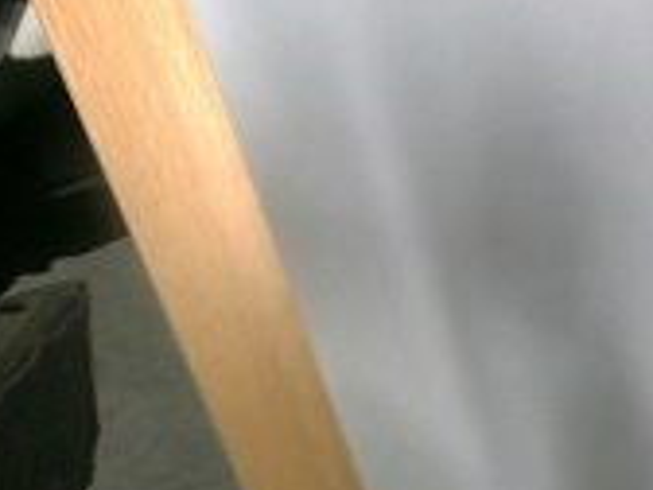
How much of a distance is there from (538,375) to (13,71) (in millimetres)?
165

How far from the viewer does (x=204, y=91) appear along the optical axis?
0.481 ft

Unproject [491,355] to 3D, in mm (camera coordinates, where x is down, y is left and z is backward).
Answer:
(18, -27, -139)

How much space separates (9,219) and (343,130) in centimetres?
19.7

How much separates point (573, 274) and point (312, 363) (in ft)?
0.166

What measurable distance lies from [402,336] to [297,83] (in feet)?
0.146

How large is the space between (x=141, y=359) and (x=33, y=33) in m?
0.676

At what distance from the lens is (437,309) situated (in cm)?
13.8

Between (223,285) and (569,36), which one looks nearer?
(569,36)

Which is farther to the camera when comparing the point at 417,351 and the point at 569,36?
the point at 417,351

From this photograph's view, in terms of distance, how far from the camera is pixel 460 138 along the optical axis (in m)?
0.128

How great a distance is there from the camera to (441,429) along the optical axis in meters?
0.145

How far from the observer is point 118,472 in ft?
3.006

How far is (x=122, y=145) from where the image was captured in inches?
6.11

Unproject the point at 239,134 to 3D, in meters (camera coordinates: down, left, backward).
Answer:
(-0.018, 0.014, -0.136)

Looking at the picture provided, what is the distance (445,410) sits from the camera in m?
0.144

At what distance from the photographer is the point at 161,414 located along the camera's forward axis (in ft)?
2.892

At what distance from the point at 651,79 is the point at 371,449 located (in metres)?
0.076

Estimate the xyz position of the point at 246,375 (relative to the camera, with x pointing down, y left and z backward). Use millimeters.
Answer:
(25, 16, -162)

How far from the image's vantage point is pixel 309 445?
0.163 meters
